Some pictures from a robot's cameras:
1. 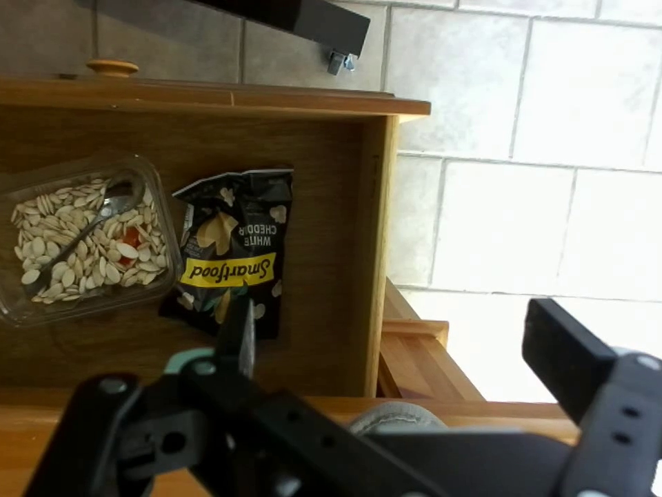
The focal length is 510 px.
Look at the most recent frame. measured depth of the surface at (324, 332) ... 57 centimeters
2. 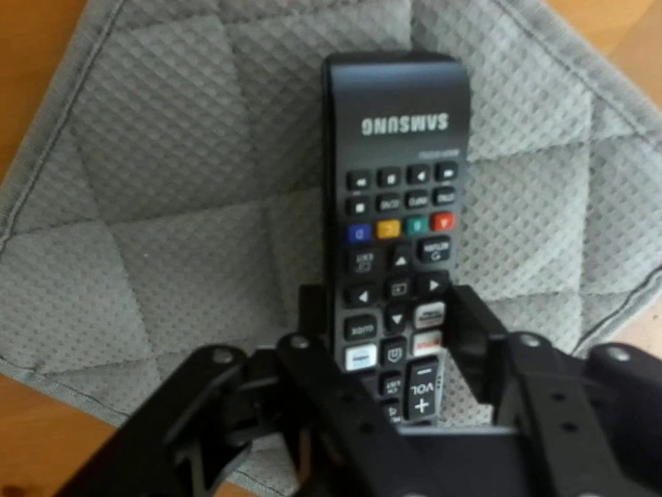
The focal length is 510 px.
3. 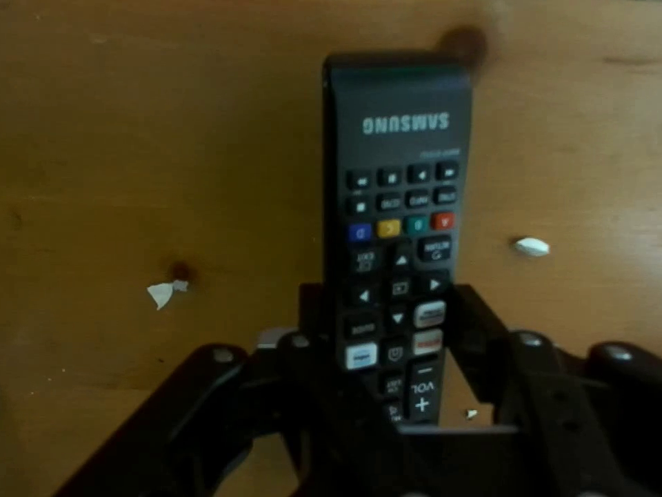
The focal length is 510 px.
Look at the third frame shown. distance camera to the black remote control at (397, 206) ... 14 centimeters
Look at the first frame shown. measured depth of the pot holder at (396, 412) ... 30 centimeters
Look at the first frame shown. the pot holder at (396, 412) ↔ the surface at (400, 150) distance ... 95 centimeters
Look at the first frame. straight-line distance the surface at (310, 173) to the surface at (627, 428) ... 46 centimeters
